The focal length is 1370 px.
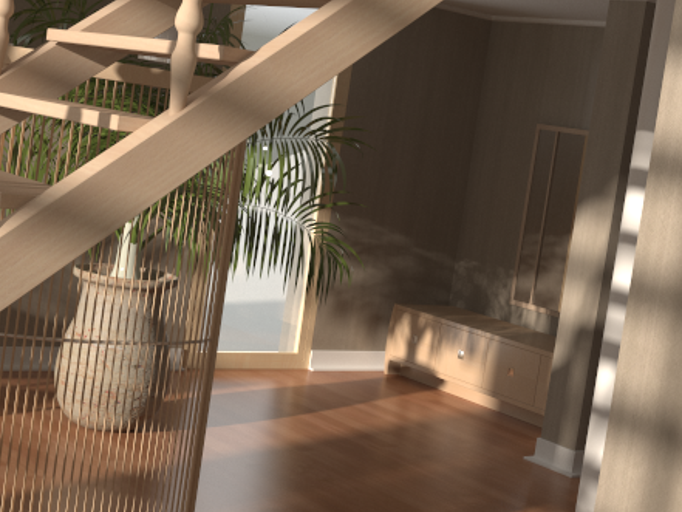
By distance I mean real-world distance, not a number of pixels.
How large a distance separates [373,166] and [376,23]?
18.8 feet

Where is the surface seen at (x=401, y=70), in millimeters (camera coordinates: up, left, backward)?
(1178, -383, -8693)

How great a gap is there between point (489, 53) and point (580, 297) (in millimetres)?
2757

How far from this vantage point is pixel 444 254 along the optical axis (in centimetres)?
915

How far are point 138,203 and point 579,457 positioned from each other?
4.51 meters

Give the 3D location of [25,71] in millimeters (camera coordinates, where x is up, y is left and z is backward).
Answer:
(459, 779, -3511)

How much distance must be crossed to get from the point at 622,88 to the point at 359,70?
2.28m

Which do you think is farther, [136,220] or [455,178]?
[455,178]

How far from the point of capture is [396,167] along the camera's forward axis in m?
8.80

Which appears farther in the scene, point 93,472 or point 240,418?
point 240,418

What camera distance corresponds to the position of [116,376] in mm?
6298

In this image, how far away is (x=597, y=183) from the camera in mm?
6746

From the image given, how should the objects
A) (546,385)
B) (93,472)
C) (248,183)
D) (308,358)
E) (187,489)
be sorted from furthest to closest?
(308,358) > (546,385) > (248,183) > (93,472) > (187,489)

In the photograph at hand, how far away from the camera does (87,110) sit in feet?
9.29

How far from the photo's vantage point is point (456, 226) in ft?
30.1

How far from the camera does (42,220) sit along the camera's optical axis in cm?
260

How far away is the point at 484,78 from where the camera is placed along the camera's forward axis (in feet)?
29.8

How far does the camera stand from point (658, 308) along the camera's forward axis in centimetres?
348

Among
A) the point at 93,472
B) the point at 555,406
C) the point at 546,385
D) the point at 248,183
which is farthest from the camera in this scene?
the point at 546,385

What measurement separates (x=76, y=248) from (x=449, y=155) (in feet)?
21.4

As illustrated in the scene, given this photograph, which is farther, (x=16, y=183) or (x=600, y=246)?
(x=600, y=246)

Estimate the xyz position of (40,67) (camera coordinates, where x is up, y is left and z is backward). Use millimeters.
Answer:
(473, 745, -3530)

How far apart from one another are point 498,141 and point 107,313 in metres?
3.48
